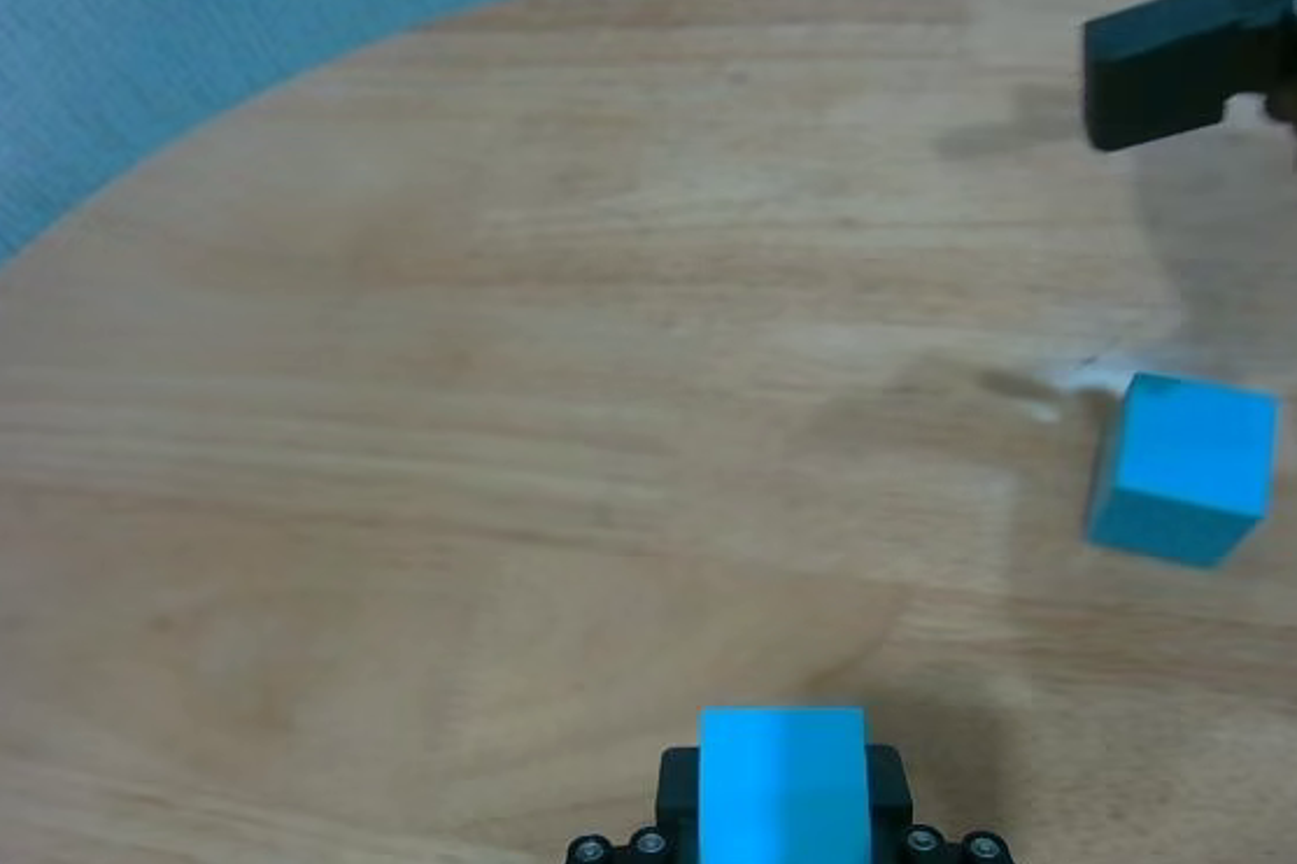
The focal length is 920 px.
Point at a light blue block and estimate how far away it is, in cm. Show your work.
Position in the image: (783, 774)
Edges: (699, 797), (867, 797)
Size in pixels = 867 - 699 = 168 px
Actual size: about 2.8 cm
Depth = focal length * actual size / size in pixels = 920 * 2.8 / 168 = 15.3 cm
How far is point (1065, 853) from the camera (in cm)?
19.4
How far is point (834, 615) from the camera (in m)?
0.22
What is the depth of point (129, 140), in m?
0.35
